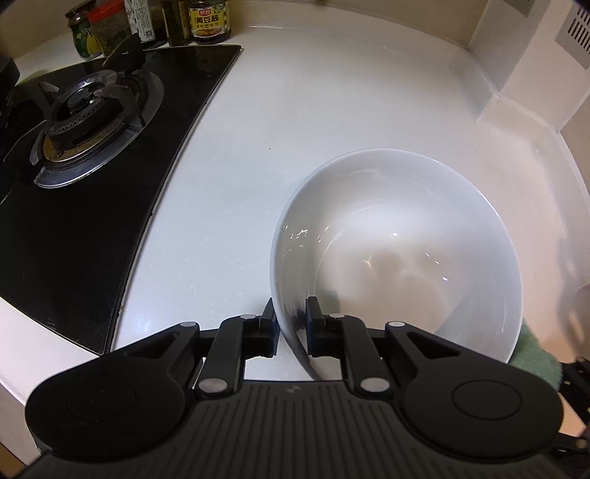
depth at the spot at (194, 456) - 3.7 cm
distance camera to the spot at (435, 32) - 31.0 cm
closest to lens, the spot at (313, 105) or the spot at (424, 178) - the spot at (424, 178)
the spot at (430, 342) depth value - 7.6 cm
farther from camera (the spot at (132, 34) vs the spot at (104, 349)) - the spot at (132, 34)
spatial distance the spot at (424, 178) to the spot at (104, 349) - 25.6 cm
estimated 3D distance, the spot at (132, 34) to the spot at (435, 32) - 49.5 cm
